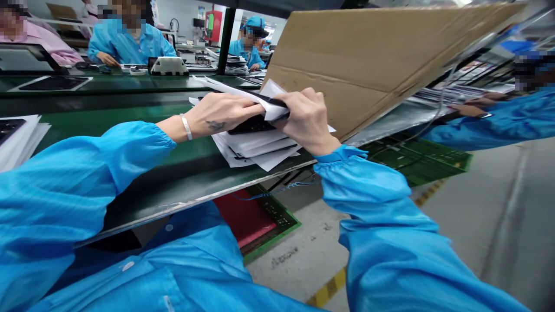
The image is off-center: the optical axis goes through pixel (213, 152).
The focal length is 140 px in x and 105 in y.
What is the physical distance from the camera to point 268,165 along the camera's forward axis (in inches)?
12.46

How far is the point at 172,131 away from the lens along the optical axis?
0.201m

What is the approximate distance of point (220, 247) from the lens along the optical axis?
321mm

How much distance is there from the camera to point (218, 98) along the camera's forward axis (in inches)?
7.14

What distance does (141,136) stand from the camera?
158 mm

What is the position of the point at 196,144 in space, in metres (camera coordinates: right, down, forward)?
(-0.043, -0.027, 0.356)

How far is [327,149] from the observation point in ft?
0.772

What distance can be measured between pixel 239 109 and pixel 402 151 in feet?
5.343

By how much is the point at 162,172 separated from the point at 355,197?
34.2 centimetres

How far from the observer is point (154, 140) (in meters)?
0.174

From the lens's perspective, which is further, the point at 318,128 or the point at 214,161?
the point at 214,161

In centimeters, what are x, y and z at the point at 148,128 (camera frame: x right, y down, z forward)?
(-7.9, -3.9, 17.0)

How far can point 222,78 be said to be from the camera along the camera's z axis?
1052 mm

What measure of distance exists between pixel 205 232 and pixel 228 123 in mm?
369

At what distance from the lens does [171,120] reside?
199 mm

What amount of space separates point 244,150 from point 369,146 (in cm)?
144.7

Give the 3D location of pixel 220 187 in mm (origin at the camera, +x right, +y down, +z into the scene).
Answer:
(15, 90, 271)

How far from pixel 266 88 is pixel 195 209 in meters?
0.522

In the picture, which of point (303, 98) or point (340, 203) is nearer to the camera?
point (303, 98)

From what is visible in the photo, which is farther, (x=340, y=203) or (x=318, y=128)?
(x=340, y=203)

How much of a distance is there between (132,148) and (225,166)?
209mm
